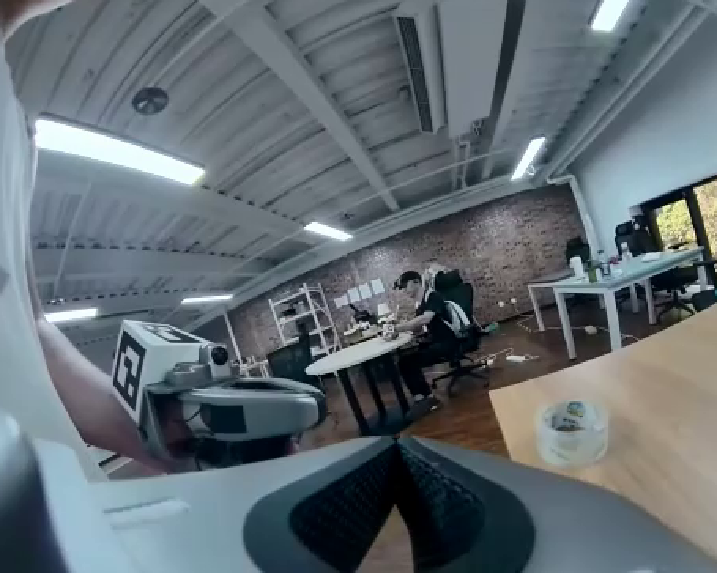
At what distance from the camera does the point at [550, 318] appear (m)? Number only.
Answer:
2.751
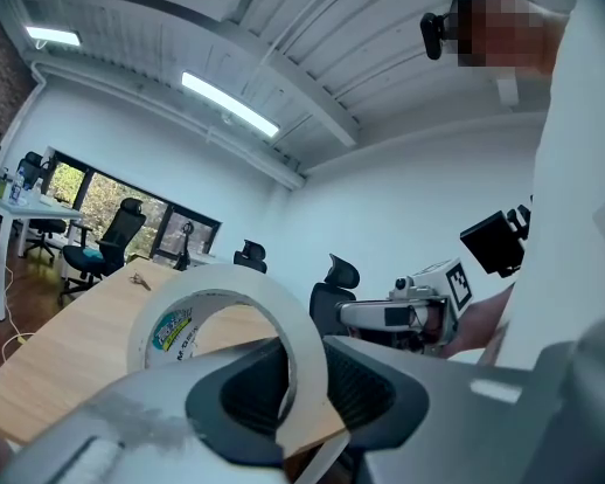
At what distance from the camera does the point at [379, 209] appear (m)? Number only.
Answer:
1.527
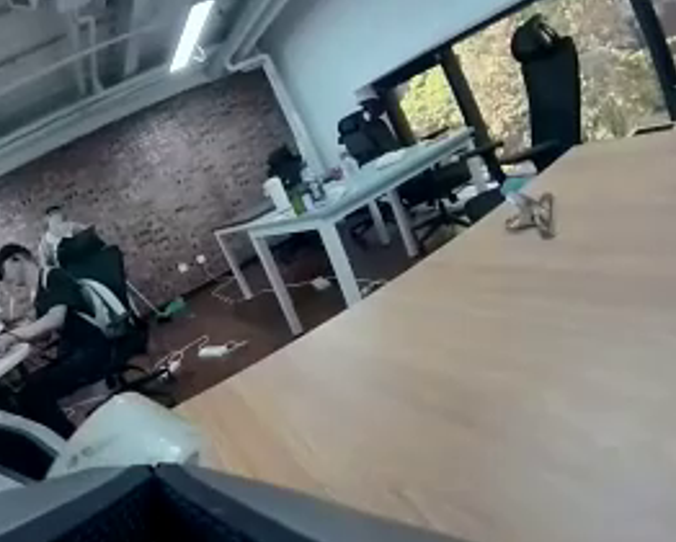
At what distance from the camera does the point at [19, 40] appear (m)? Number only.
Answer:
1.964
